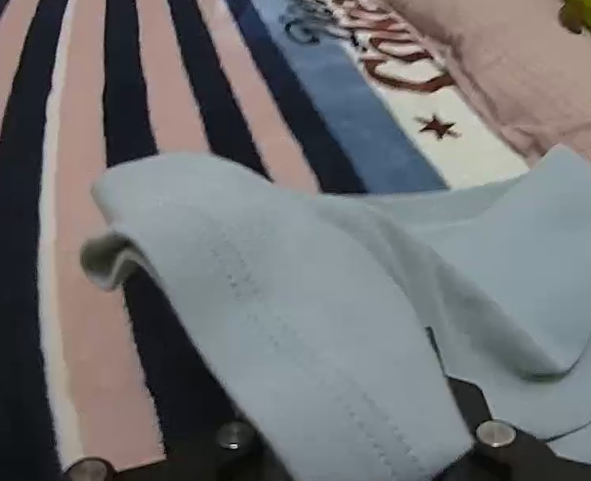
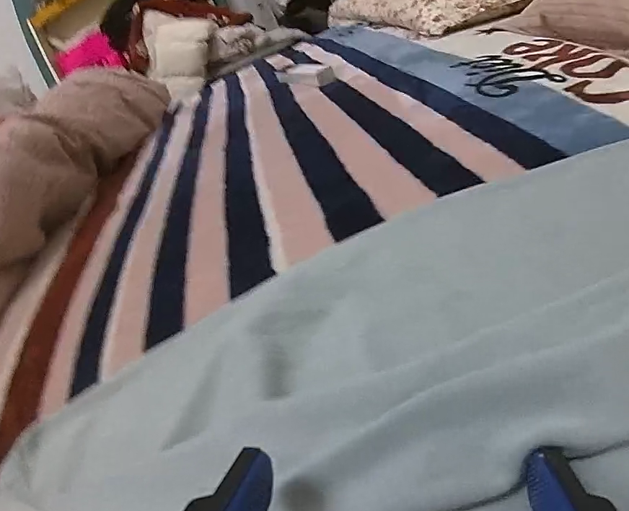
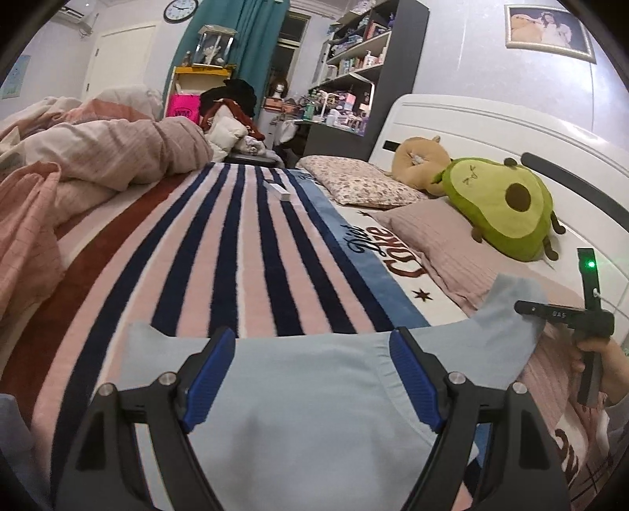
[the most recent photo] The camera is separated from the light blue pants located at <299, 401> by 7 in.
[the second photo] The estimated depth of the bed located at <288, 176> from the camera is 15 in.
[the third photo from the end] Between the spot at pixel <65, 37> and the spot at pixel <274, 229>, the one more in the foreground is the spot at pixel <274, 229>.
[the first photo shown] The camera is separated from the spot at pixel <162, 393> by 7 in.
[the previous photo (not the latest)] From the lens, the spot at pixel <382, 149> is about 14 in away.
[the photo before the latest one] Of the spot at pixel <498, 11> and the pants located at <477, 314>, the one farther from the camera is the spot at pixel <498, 11>.
